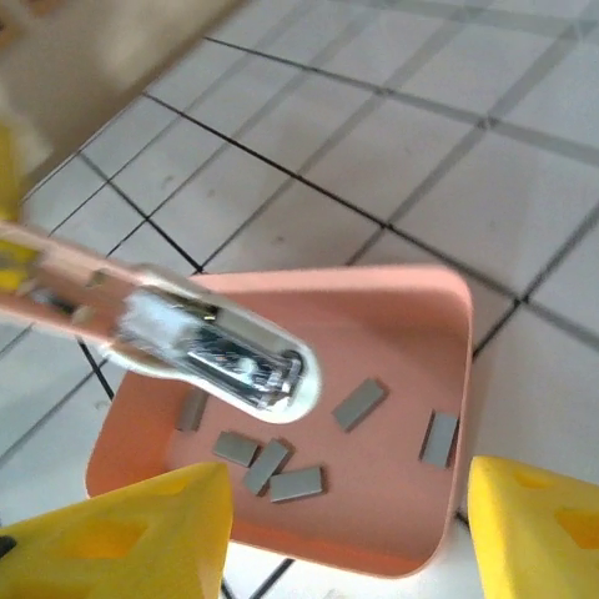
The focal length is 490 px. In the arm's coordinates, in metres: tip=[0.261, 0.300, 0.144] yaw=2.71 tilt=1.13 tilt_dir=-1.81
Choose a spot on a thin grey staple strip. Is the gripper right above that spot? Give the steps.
Thin grey staple strip: at (232, 446)
Spot straight below the gripper: (473, 576)
Gap right in the picture ~ -0.115 m
Gap up in the picture ~ 0.067 m
Picture right, in the arm's axes = (cos(yaw), sin(yaw)) = (cos(2.71), sin(2.71)) = (-0.908, 0.418)
Picture up, in the arm's axes = (-sin(yaw), cos(yaw)) = (-0.418, -0.908)
Move = gap right * picture right + gap up * picture up = -0.115 * (-0.908, 0.418) + 0.067 * (-0.418, -0.908) = (0.076, -0.109) m
New position = tip + move = (0.261, 0.300) + (0.076, -0.109) = (0.337, 0.191) m
Distance to move = sqrt(0.076**2 + (-0.109)**2) = 0.133 m
Lined up (within 0.02 m)? 0.133 >= 0.02, so no
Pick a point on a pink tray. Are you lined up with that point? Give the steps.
Pink tray: at (391, 325)
Spot straight below the gripper: (473, 576)
Gap right in the picture ~ -0.023 m
Gap up in the picture ~ 0.122 m
Picture right, in the arm's axes = (cos(yaw), sin(yaw)) = (cos(2.71), sin(2.71)) = (-0.908, 0.418)
Picture up, in the arm's axes = (-sin(yaw), cos(yaw)) = (-0.418, -0.908)
Move = gap right * picture right + gap up * picture up = -0.023 * (-0.908, 0.418) + 0.122 * (-0.418, -0.908) = (-0.030, -0.120) m
New position = tip + move = (0.261, 0.300) + (-0.030, -0.120) = (0.231, 0.180) m
Distance to move = sqrt((-0.030)**2 + (-0.120)**2) = 0.124 m
Lined up (within 0.02 m)? 0.124 >= 0.02, so no
